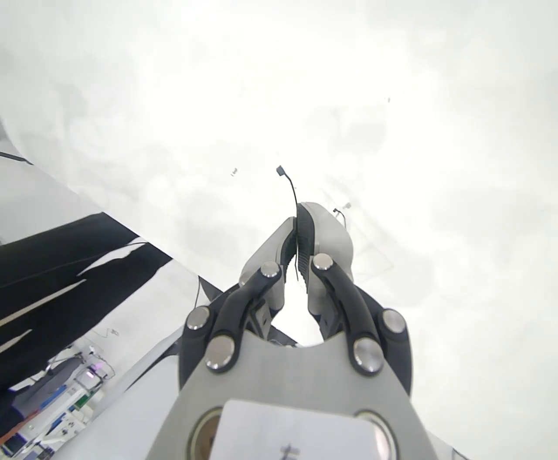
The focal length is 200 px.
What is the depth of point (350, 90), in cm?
15.6
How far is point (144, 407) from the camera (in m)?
0.343
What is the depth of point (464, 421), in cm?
24.8
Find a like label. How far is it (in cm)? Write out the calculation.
Location: (290, 429)
Edge pixels: (217, 430), (388, 430)
Span in the image = 388 − 217 = 171 px
Real span ≈ 4.0 cm
Depth = focal length × real span ÷ span in the image = 200 × 4.0 ÷ 171 = 4.7 cm
